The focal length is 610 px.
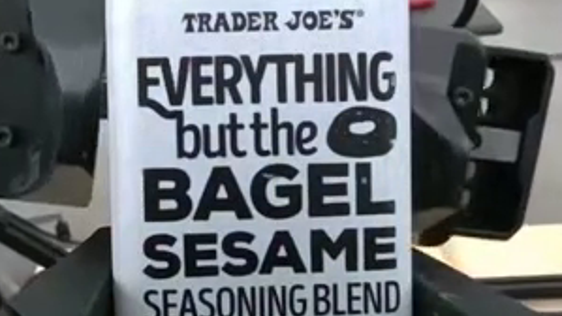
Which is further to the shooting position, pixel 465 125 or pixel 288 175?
pixel 465 125

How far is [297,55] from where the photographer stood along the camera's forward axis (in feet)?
0.258

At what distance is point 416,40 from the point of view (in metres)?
0.166

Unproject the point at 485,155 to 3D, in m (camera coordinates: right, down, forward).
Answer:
(0.062, -0.001, 0.199)

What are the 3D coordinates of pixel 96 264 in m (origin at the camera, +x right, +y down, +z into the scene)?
(-0.027, 0.016, 0.087)

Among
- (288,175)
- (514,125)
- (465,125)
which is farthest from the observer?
(514,125)

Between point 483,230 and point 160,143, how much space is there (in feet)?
0.504

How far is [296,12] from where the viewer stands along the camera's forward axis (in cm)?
7.8

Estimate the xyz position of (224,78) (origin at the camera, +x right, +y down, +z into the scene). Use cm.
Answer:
(-0.7, -1.0, 7.7)

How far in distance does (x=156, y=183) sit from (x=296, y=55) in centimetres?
2.4

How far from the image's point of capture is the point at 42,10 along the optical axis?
0.478 ft

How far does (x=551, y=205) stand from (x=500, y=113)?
7.163ft

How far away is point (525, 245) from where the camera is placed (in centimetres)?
81.8

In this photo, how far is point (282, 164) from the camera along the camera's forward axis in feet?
0.260

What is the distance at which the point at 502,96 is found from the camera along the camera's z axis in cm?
20.0

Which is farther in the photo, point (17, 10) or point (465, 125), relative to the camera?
point (465, 125)

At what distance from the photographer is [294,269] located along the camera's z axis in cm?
8.1

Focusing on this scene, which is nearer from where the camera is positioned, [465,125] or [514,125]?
[465,125]

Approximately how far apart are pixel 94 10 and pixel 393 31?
0.095 m

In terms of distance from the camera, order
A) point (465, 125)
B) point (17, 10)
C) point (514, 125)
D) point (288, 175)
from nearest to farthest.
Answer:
point (288, 175), point (17, 10), point (465, 125), point (514, 125)

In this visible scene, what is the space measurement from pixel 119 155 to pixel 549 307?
737 mm

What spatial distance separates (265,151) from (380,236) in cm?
1.9

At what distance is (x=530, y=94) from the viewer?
0.641 feet
